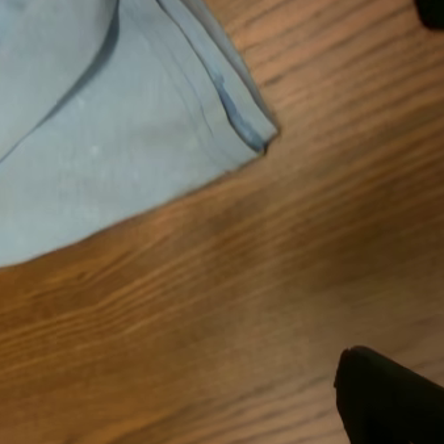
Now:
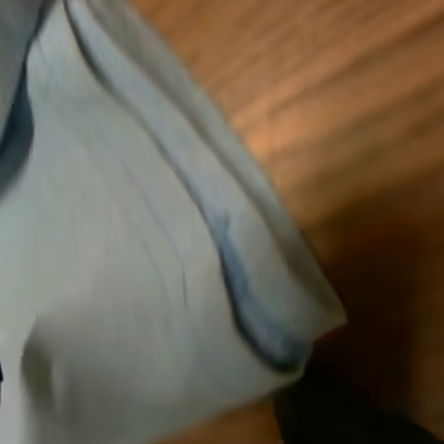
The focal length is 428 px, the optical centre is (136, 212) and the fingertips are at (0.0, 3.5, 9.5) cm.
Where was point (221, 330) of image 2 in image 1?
[223, 127]
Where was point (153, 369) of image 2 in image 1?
[189, 149]
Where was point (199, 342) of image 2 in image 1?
[212, 134]
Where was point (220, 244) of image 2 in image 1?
[219, 90]
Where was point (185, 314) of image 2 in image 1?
[204, 122]
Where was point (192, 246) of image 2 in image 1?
[204, 90]
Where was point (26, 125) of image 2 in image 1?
[116, 29]
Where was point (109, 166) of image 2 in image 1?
[160, 52]
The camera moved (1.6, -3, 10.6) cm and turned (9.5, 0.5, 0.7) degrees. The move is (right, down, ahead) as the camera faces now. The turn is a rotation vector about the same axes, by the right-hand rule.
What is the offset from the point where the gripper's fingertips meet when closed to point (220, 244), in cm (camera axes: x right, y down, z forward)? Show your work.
In image 1: (219, 90)
Lens distortion: small
With the camera's turn undone = (219, 90) rotated by (-9.5, -0.5, -0.7) degrees = (211, 163)
Shift in y = 163 − 244 = -81 px
Pixels from centre = 163 − 212 = -49 px
Depth = (focal length × move down − pixels from centre × move ahead) ÷ shift = (428 × (-3) − (-49) × 10.6) ÷ (-81) = (-1284 − (-519.4)) ÷ (-81) = -764.6 ÷ (-81) = 9.4 cm
Right of the camera = (x − centre x) × depth ÷ focal length = (220 − 136) × 9.4 ÷ 428 = 1.8 cm
Down from the camera = (y − centre y) × depth ÷ focal length = (244 − 212) × 9.4 ÷ 428 = 0.7 cm
Offset = (right, down, depth) − fingertips = (1.8, 0.7, 9.4) − (0.0, 3.5, 9.5) = (1.8, -2.8, -0.1) cm
Between the fingers? no
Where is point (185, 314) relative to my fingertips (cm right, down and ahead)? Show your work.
In image 1: (204, 122)
Lens distortion: small
With the camera's turn undone = (204, 122) rotated by (-9.5, -0.5, -0.7) degrees = (198, 194)
Shift in y = 194 − 314 = -120 px
Pixels from centre = 194 − 212 = -18 px
Depth = (focal length × move down − pixels from centre × move ahead) ÷ shift = (428 × (-3) − (-18) × 10.6) ÷ (-120) = (-1284 − (-190.8)) ÷ (-120) = -1093.2 ÷ (-120) = 9.1 cm
Right of the camera = (x − centre x) × depth ÷ focal length = (185 − 136) × 9.1 ÷ 428 = 1.0 cm
Down from the camera = (y − centre y) × depth ÷ focal length = (314 − 212) × 9.1 ÷ 428 = 2.2 cm
Offset = (right, down, depth) − fingertips = (1.0, 2.2, 9.1) − (0.0, 3.5, 9.5) = (1.0, -1.3, -0.4) cm
Between the fingers? maybe
